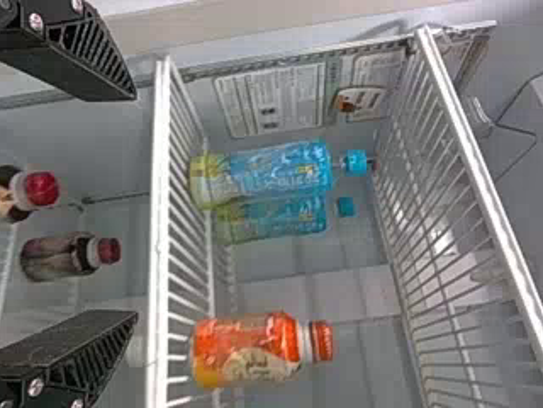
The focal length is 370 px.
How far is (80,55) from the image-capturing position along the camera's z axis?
0.129 metres

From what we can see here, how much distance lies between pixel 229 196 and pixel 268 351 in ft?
0.578

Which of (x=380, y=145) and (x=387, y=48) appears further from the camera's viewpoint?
(x=380, y=145)

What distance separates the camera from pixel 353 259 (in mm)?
656

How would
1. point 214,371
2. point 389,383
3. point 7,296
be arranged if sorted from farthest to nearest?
point 389,383 > point 7,296 > point 214,371

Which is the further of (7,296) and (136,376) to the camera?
(136,376)

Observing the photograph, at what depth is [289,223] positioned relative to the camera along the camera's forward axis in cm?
52.7

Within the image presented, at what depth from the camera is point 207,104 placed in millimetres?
501

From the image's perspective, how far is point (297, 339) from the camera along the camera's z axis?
1.103ft

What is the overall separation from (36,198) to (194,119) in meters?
0.211

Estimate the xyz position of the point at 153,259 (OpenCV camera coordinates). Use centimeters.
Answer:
(-9.7, 4.5, 30.1)

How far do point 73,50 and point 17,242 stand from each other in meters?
0.520

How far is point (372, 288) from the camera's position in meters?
0.615

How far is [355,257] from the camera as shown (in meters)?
0.656

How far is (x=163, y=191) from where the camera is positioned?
1.080ft

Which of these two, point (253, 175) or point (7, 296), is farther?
point (7, 296)

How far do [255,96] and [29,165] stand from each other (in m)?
0.378

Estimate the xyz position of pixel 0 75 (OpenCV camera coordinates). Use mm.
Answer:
(-313, -148, 420)

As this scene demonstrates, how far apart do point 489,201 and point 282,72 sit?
0.280 m

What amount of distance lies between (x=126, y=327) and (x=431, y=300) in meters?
0.466

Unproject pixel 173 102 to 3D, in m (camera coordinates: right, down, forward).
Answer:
(-0.111, -0.115, 0.418)

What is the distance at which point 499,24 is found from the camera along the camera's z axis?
429 millimetres

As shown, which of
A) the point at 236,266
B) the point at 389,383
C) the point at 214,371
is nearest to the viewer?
the point at 214,371
